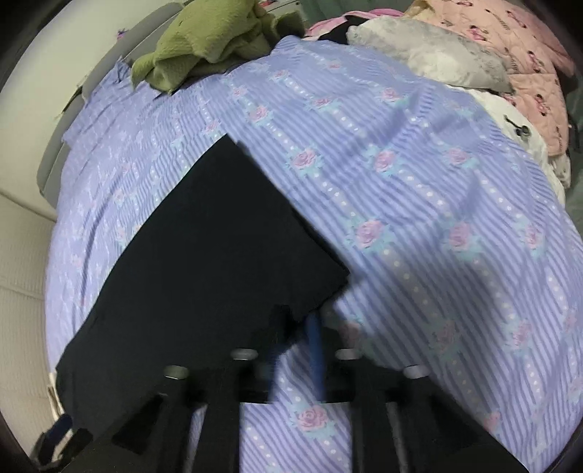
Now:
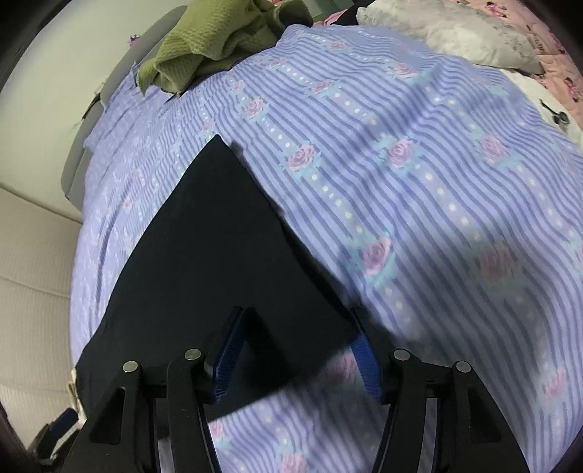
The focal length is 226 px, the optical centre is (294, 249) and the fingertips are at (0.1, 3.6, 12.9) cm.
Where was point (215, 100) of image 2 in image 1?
[217, 102]
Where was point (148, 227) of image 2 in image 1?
[149, 217]
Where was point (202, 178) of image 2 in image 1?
[211, 172]
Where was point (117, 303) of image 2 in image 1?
[110, 296]
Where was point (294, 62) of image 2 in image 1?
[296, 77]
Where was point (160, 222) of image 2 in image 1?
[163, 213]
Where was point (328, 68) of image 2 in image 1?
[326, 86]
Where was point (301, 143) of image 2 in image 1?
[304, 147]
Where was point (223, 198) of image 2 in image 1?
[236, 188]
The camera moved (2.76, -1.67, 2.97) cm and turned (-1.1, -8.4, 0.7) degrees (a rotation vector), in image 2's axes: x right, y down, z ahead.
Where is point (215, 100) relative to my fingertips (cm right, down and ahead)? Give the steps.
Match in image 1: (217, 102)
Lens distortion: large, but it mostly cancels out here
Without the rotation = (217, 102) rotated by (1.1, 8.4, -0.7) degrees = (250, 102)
Shift in x = 250 - 215 = 35 px
Pixels from centre = 250 - 294 = -44 px
Depth = (focal length · move right - pixels from centre · move ahead) / shift = (226 · 2.76 - (-44) · 2.97) / 35 = (623.76 - (-130.68)) / 35 = 754.44 / 35 = 21.6 cm
Right of the camera ≈ -9.4 cm
Down from the camera ≈ -18.1 cm
From the fingertips = (right, down, depth) - fingertips = (-9.4, -18.1, 21.6) - (0.1, 3.6, 12.9) = (-9.5, -21.7, 8.7) cm
Between the fingers? no
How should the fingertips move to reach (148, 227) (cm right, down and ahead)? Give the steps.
Match in image 1: (149, 217)
Lens distortion: large, but it mostly cancels out here
Without the rotation = (149, 217) rotated by (1.1, 8.4, -0.7) degrees = (191, 217)
Shift in x = 191 - 148 = 43 px
Pixels from centre = 191 - 294 = -103 px
Depth = (focal length · move right - pixels from centre · move ahead) / shift = (226 · 2.76 - (-103) · 2.97) / 43 = (623.76 - (-305.91)) / 43 = 929.67 / 43 = 21.6 cm
Right of the camera ≈ -16.5 cm
Down from the camera ≈ -2.6 cm
From the fingertips = (right, down, depth) - fingertips = (-16.5, -2.6, 21.6) - (0.1, 3.6, 12.9) = (-16.6, -6.2, 8.7) cm
Between the fingers? no
